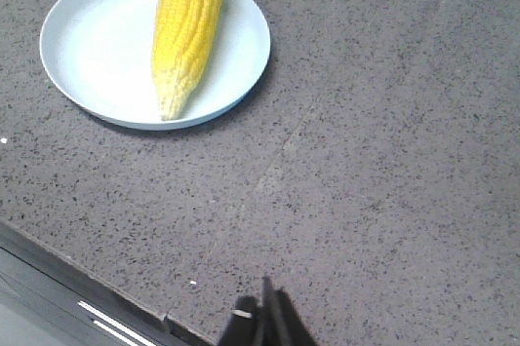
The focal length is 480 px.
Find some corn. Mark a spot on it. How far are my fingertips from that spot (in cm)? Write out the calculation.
Where the fingertips would meet: at (268, 331), depth ≈ 11.7 cm
Corn: at (188, 4), depth ≈ 37.9 cm
Ahead = object depth − fingertip depth = 37.9 − 11.7 = 26.2 cm
Right of the fingertips ≈ -5.6 cm
Down from the fingertips ≈ -18.6 cm
Straight-line distance = √(ahead² + right² + down²) = √(26.2² + (-5.6)² + (-18.6)²) = 32.6 cm
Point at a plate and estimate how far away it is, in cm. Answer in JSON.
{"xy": [98, 30], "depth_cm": 41.8}
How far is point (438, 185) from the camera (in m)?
0.369
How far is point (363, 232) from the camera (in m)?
0.344
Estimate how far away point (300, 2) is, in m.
0.463
